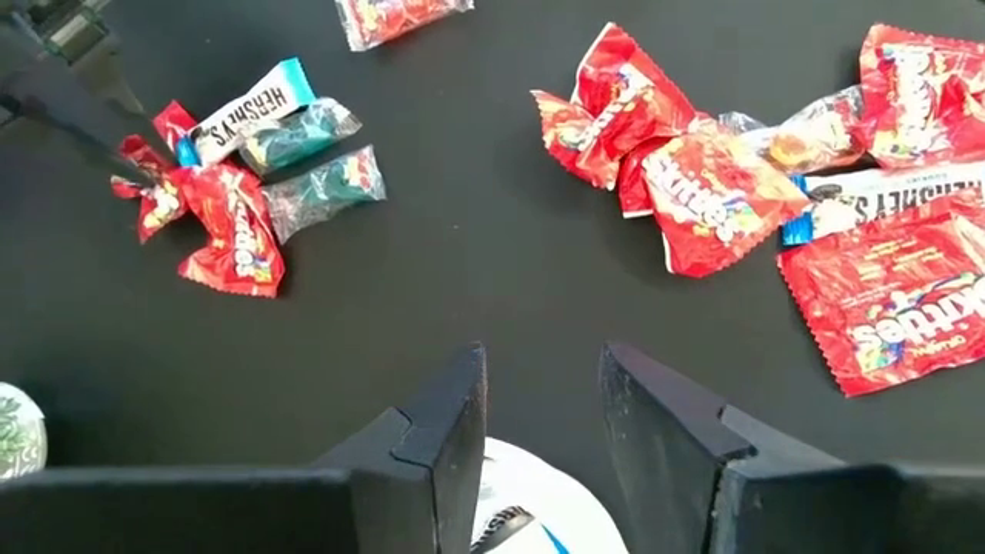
What distance is the red candy packet at 887,277 from the camera at, in m?
about 0.223 m

How far across, left or right, is the red candy packet at 887,277 from the jaws, in m?
0.164 m to the right

